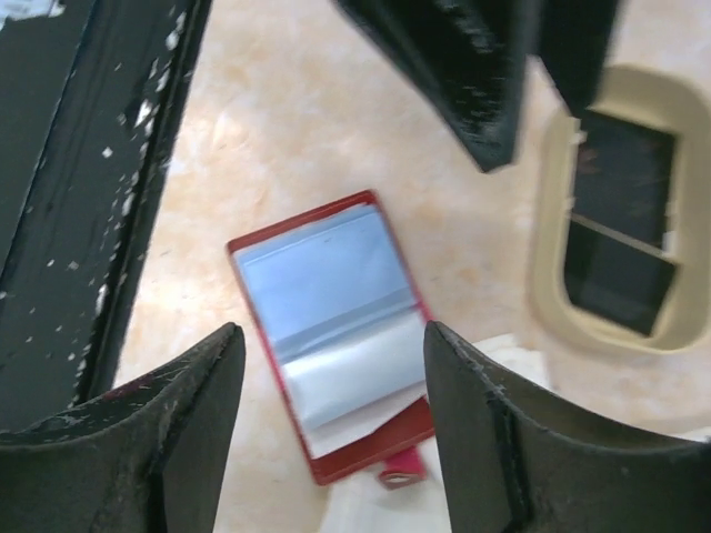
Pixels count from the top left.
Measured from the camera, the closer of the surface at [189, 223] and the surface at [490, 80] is the surface at [490, 80].
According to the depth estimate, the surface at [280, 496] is 10.9in from the camera.
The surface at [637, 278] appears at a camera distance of 12.5in.
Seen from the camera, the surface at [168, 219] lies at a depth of 12.2in.
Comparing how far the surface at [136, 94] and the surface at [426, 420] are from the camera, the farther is the surface at [136, 94].
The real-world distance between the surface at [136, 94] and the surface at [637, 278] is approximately 14.1in.
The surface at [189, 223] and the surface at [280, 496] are 7.0in apart.
